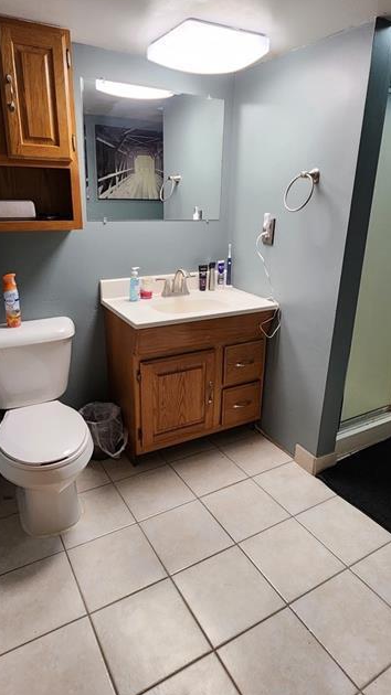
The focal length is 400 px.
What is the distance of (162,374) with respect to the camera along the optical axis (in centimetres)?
201

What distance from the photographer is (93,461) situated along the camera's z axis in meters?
2.21

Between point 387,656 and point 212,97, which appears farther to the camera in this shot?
point 212,97

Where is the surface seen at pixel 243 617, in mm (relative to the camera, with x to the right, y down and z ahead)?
(166, 929, 1441)

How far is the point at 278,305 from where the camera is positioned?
218 centimetres

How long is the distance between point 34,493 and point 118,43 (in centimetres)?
202

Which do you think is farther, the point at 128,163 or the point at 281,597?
the point at 128,163

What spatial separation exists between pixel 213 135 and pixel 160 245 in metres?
0.72

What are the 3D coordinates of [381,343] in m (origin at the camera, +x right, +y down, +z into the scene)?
(1.09, -0.03, 2.36)

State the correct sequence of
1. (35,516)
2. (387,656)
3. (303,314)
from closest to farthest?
(387,656)
(35,516)
(303,314)

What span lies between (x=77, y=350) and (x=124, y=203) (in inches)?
33.3

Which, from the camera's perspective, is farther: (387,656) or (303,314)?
(303,314)

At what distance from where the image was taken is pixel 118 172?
6.79ft

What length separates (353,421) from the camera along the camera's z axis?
2373mm

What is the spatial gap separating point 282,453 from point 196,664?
1.20 meters

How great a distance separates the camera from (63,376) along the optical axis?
6.50ft

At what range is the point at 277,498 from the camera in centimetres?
199

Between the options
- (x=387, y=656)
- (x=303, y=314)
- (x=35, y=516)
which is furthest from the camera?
(x=303, y=314)

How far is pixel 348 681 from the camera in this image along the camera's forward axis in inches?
50.0

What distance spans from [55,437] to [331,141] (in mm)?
1716

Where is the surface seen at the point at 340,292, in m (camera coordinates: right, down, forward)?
(0.66, -0.25, 1.83)

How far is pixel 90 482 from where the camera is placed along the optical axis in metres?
2.06

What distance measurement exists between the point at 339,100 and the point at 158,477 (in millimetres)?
1943
